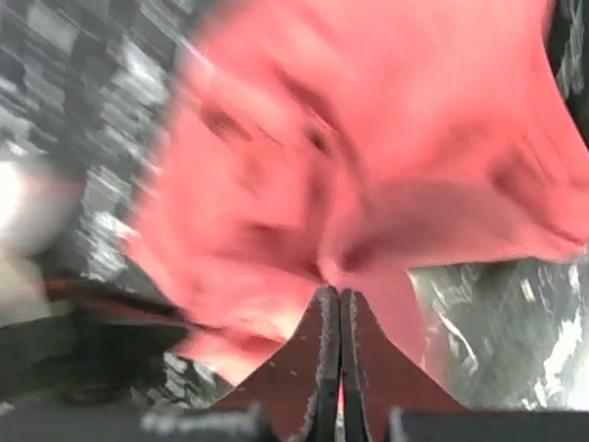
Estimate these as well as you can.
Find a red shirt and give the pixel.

372,124

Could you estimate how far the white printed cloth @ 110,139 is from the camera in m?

not in frame

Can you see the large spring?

no

